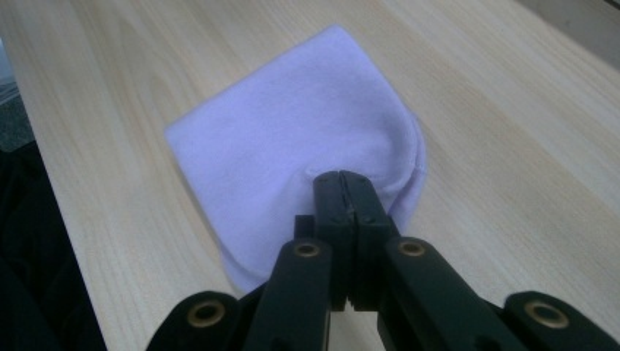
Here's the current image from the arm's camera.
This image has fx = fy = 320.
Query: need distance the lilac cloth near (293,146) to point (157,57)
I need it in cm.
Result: 11.3 cm
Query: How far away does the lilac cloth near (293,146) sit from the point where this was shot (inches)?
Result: 4.3 in from the camera.
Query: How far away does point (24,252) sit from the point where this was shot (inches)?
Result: Around 9.1 in.
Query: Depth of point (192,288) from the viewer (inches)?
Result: I'd estimate 5.0 in.
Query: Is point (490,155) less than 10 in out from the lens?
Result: yes
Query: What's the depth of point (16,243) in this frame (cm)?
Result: Depth: 23.4 cm.
